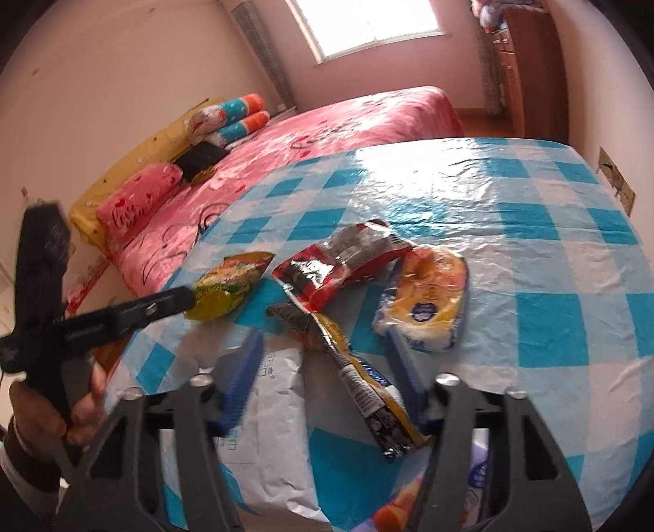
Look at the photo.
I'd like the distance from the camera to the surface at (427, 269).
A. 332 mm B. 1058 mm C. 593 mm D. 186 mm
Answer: D
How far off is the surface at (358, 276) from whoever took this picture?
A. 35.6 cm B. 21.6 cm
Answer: B
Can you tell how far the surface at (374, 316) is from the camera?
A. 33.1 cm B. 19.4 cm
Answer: B
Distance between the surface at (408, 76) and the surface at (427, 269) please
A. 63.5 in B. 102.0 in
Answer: B
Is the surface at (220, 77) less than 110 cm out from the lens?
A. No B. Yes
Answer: A
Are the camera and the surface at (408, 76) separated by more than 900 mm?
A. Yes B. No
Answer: A
